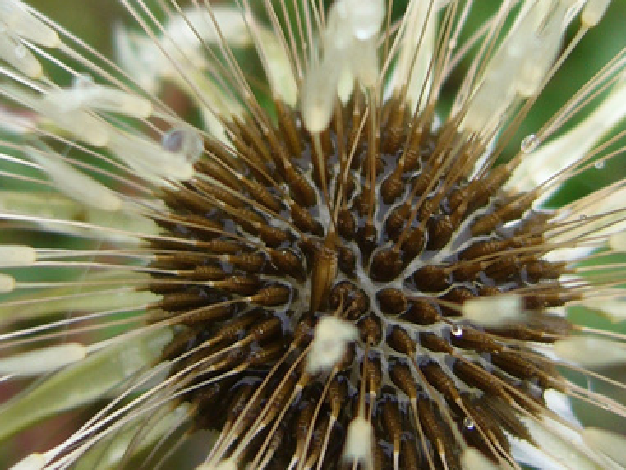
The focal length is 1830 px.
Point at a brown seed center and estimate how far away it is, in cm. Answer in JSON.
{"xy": [365, 273], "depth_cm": 7.2}
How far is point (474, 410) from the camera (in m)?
0.071
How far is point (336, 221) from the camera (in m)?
0.071
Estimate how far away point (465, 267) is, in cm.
7.1
